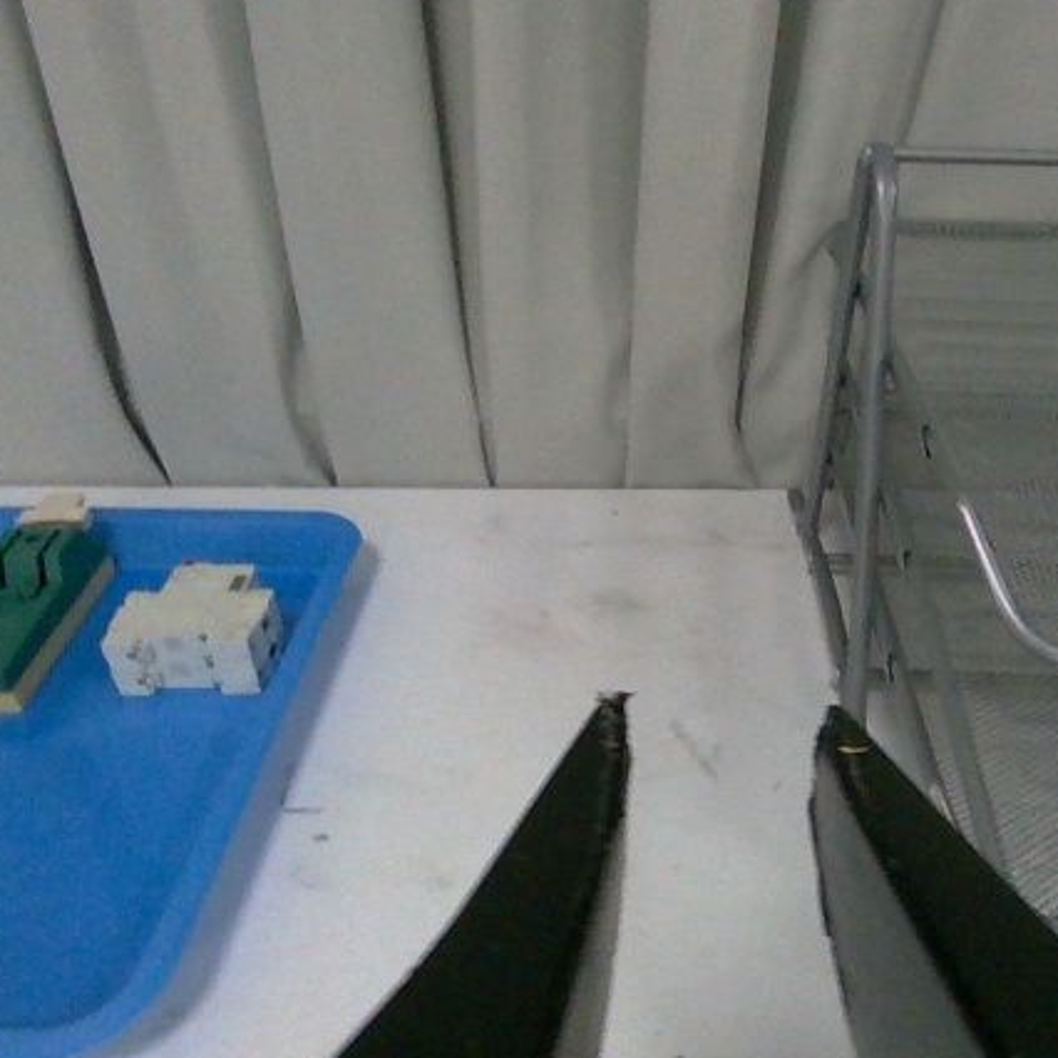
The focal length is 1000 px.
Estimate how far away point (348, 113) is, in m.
0.516
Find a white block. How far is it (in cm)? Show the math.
Pixel: (187, 632)
Edges: (107, 631), (281, 628)
Span in the image = sqrt((281 - 107)^2 + (631 - 628)^2) = 174 px
True span ≈ 8.4 cm
Distance = focal length * true span / span in the image = 1000 * 8.4 / 174 = 48.3 cm
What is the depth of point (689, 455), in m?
0.647
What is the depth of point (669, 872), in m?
0.423
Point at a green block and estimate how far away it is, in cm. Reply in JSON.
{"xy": [13, 619], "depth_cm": 51.3}
